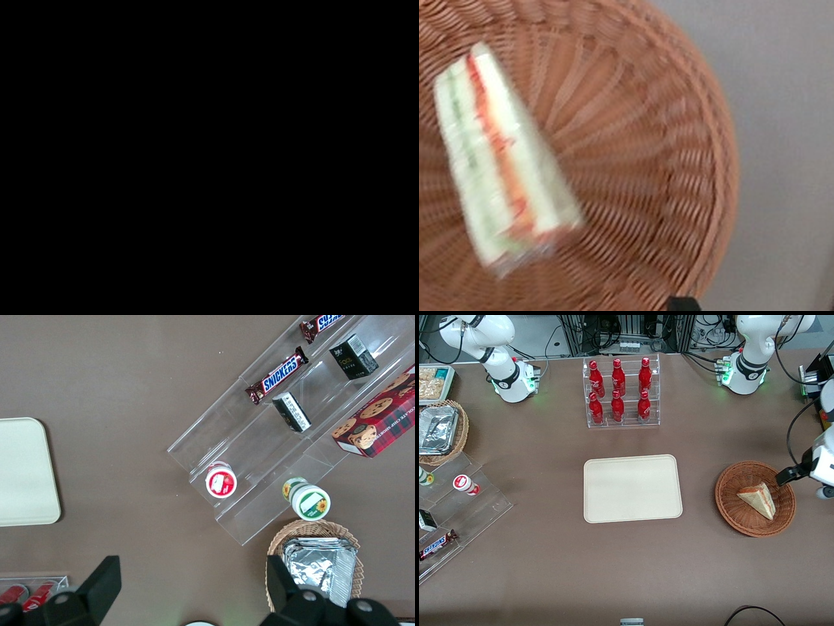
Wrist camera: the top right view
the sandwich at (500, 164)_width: 59 mm
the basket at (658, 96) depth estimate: 415 mm
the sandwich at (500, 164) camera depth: 340 mm
